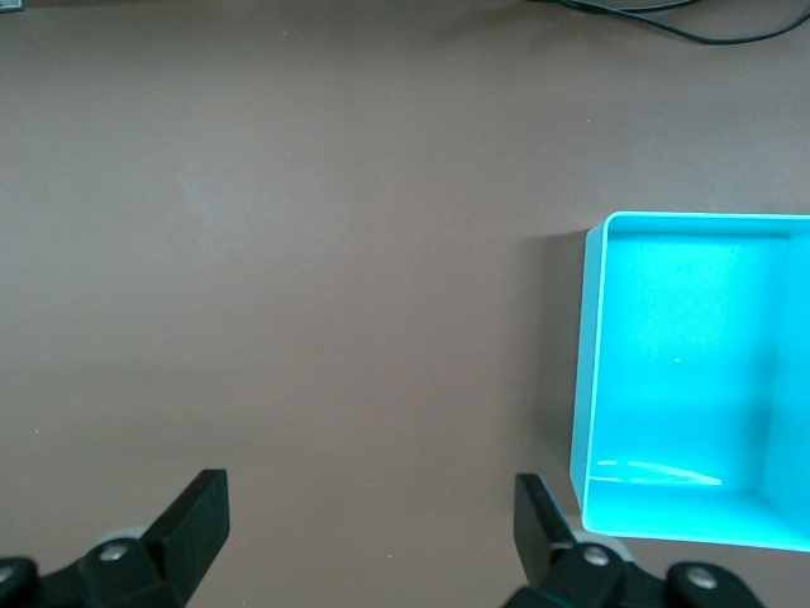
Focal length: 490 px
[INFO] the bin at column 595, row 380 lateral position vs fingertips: 20 centimeters to the right
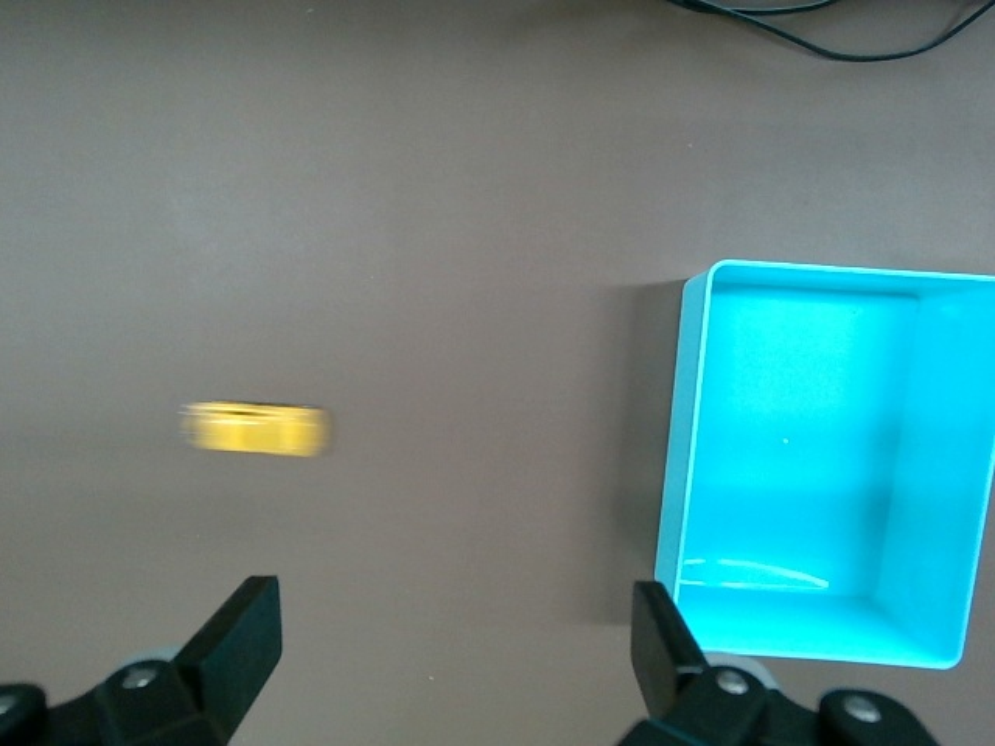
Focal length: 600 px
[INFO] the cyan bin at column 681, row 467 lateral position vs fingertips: 17 centimeters to the right
